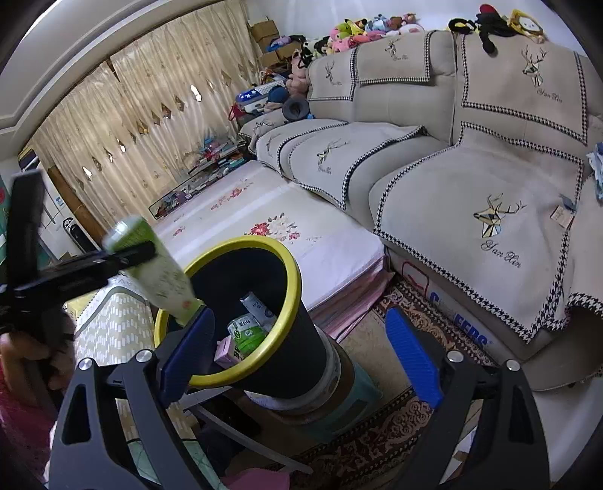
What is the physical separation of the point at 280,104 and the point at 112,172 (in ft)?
6.966

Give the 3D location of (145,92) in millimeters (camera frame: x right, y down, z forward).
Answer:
(-1755, -1761, 1762)

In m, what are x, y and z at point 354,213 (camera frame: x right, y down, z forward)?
(0.224, -0.136, 0.926)

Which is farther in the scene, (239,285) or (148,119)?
(148,119)

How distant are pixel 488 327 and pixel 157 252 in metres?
0.778

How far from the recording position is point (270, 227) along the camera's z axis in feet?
4.142

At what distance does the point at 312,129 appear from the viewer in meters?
1.429

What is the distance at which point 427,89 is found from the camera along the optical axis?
0.792 meters

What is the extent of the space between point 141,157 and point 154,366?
3.021 m

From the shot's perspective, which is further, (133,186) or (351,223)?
(133,186)

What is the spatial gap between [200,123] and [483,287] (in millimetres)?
2926

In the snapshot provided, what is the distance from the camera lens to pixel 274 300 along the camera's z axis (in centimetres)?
40.7

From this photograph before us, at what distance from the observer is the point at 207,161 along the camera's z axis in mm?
2365

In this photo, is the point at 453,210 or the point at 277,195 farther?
the point at 277,195

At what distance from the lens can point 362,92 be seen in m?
1.199

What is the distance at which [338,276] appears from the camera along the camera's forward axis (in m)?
0.846

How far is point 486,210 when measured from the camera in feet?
1.456

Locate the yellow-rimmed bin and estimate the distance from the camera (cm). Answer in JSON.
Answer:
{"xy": [241, 302], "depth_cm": 39.5}
